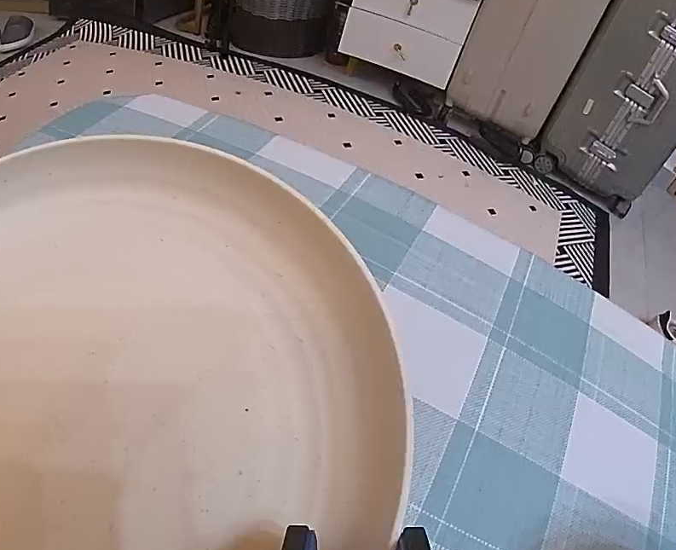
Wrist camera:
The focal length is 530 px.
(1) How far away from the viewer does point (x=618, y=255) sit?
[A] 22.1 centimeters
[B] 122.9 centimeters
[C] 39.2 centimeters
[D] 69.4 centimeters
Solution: [B] 122.9 centimeters
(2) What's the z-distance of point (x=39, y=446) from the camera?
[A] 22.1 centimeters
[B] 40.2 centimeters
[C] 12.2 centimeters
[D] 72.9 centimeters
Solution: [C] 12.2 centimeters
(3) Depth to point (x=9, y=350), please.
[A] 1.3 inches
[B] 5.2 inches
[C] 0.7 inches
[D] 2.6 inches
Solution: [B] 5.2 inches
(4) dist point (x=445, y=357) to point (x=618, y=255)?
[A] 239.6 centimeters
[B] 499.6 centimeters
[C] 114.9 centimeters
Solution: [C] 114.9 centimeters
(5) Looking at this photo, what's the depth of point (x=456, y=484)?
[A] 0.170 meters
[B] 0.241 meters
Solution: [B] 0.241 meters
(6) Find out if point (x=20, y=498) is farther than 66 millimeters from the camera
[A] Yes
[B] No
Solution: [A] Yes
